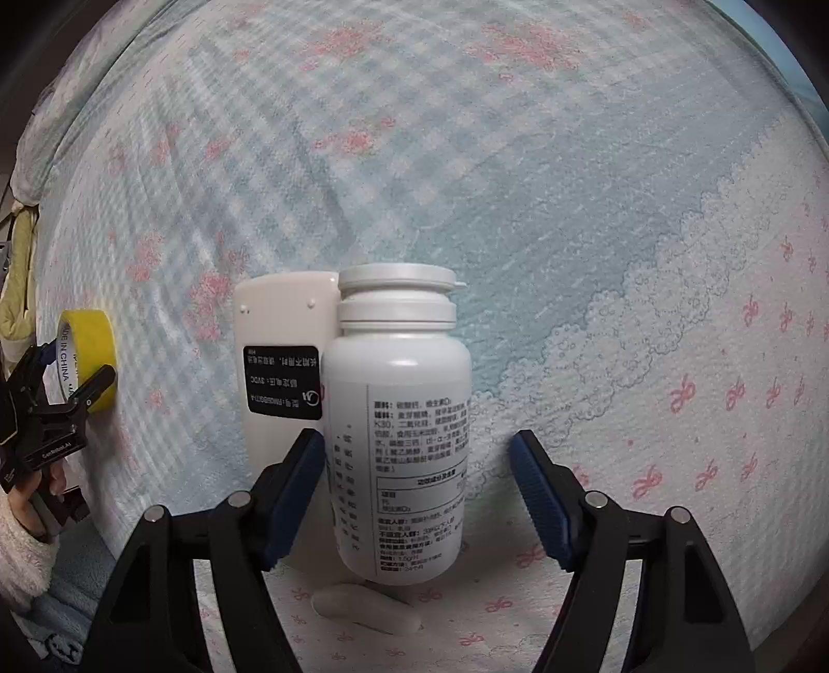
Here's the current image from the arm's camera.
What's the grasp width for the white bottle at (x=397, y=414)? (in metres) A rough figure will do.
0.05 metres
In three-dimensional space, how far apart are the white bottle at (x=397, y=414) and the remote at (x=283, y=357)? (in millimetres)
56 millimetres
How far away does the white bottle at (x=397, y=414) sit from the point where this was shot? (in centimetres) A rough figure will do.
10 centimetres
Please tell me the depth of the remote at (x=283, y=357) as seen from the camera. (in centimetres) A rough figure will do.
12 centimetres
